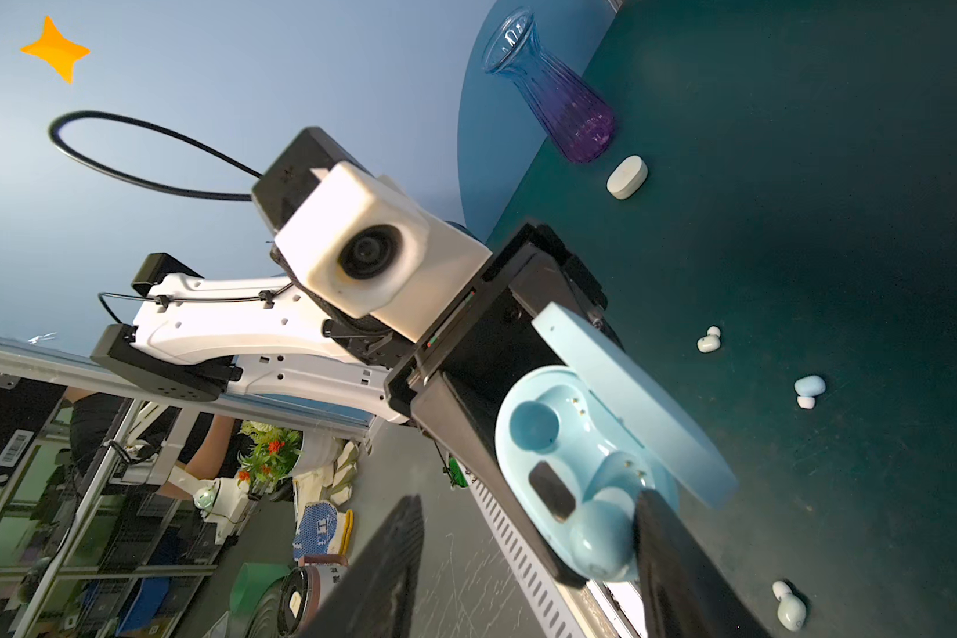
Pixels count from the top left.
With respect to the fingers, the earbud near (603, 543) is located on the right.
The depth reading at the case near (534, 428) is 4.5 in.
